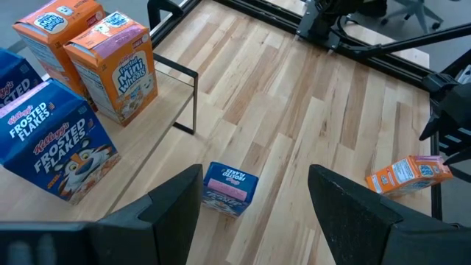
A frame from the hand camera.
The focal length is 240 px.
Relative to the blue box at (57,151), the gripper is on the right.
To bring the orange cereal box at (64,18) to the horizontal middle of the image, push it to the right.
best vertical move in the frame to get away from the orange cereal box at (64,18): down
